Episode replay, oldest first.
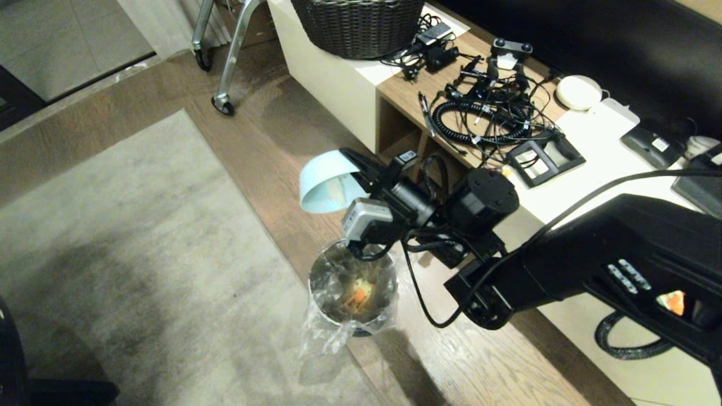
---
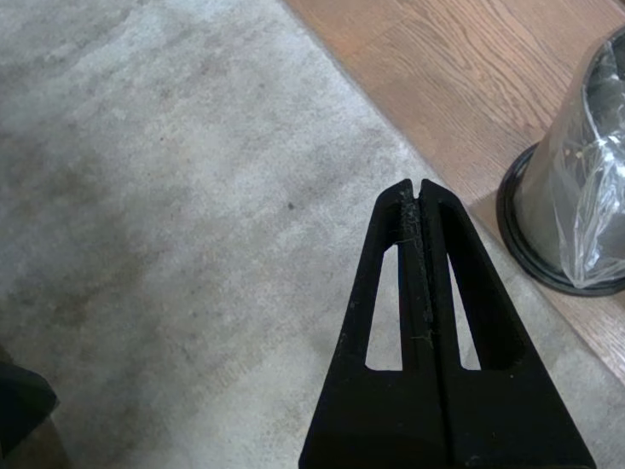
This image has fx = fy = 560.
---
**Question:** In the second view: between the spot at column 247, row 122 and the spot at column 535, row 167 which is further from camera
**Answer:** The spot at column 247, row 122 is the farther one.

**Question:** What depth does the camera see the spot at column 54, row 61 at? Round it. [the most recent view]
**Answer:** Roughly 90 cm.

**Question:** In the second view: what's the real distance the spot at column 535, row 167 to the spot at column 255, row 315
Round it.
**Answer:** That's roughly 40 cm.

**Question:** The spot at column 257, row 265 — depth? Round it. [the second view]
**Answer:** Estimated at 76 cm.

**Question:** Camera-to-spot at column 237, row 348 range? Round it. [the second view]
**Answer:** Roughly 73 cm from the viewpoint.

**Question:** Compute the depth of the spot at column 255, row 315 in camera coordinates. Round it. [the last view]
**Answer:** I'd estimate 74 cm.

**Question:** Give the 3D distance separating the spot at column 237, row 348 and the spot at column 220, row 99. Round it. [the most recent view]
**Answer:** roughly 37 cm

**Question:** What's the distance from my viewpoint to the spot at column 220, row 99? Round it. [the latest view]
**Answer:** Estimated at 85 cm.

